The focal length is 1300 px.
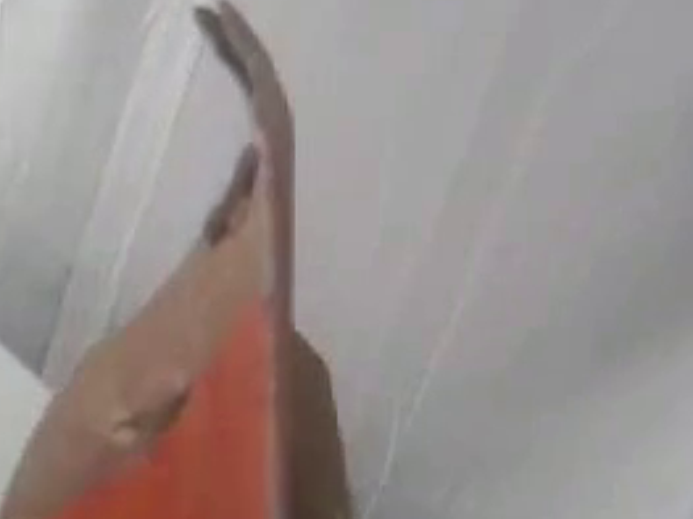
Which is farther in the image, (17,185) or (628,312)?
(17,185)

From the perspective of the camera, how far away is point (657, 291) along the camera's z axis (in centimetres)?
79.3

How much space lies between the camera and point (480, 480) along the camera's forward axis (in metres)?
0.883

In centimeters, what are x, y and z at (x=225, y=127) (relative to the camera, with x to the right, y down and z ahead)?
(-9.2, -10.0, 98.3)

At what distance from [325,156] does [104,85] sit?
0.235 metres

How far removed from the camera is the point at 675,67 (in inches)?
30.29

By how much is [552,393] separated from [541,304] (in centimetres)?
5.8

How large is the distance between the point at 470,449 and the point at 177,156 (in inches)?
12.97

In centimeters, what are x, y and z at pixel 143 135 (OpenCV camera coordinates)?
(-16.3, -9.9, 103.6)

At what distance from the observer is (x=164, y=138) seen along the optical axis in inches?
40.25

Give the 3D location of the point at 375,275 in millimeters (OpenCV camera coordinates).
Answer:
(20, 11, 913)

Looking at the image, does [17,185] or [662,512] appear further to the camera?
[17,185]

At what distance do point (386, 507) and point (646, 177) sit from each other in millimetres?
306

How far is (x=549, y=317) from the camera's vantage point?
0.838 meters

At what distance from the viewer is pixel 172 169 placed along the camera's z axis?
1.023 m

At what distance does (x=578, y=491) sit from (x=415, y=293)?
169 millimetres

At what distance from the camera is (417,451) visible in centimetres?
91.0

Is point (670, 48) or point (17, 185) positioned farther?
point (17, 185)

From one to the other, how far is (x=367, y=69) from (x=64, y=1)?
31.5 centimetres

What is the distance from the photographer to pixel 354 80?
2.959 ft

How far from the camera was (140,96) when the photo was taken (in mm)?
1032
